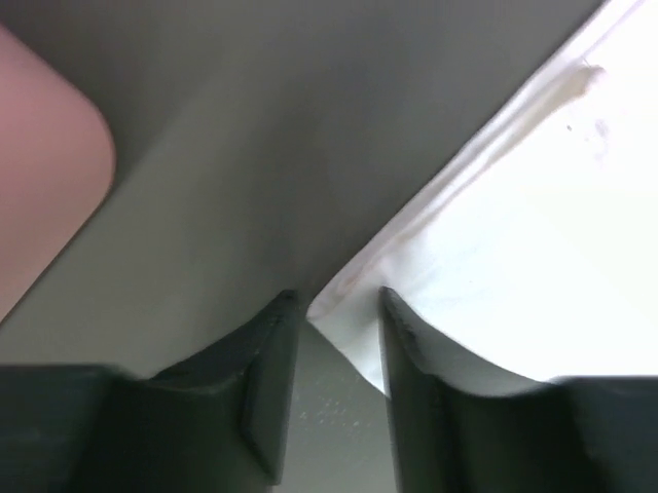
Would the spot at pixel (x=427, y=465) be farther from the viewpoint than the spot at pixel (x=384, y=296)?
nope

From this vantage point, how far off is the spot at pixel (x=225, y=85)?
around 5.3 inches

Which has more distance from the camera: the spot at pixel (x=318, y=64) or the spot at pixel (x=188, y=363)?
the spot at pixel (x=318, y=64)

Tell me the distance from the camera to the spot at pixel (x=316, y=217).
around 5.8 inches

